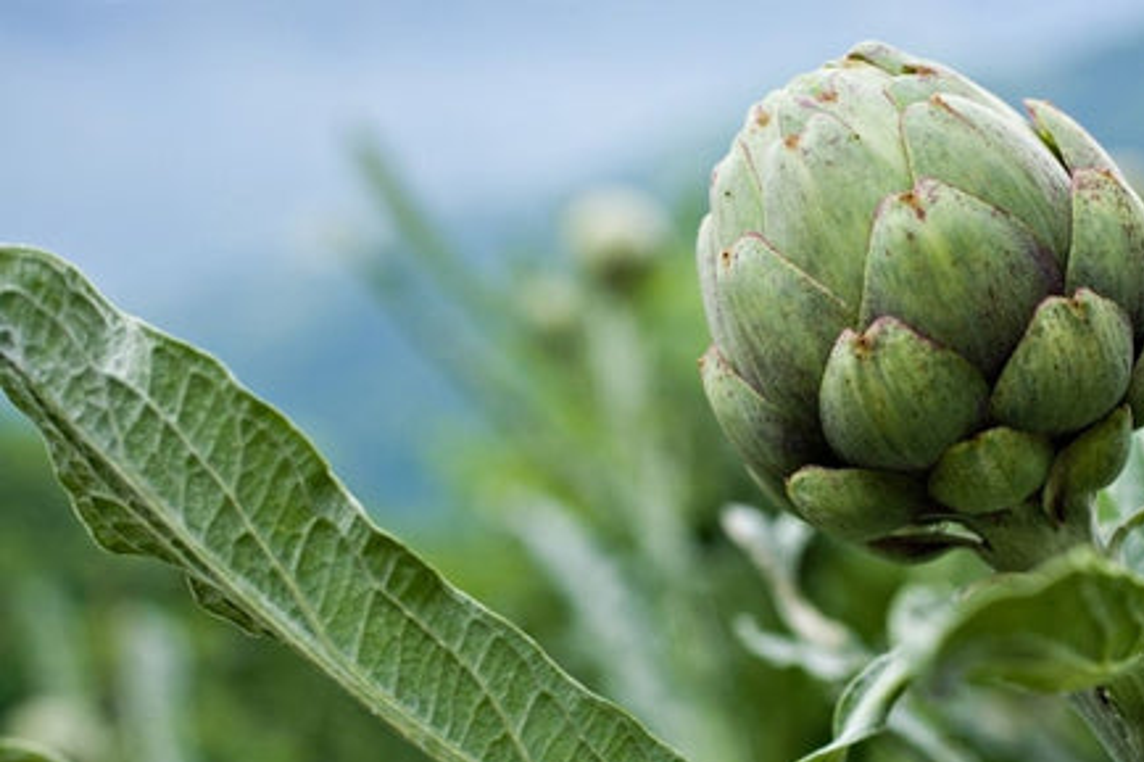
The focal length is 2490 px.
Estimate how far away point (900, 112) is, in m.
0.44
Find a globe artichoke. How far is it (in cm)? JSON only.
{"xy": [931, 312], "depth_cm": 42.7}
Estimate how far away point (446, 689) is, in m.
0.47
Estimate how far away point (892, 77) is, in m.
0.45
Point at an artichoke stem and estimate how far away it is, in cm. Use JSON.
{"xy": [1029, 536], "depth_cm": 46.4}
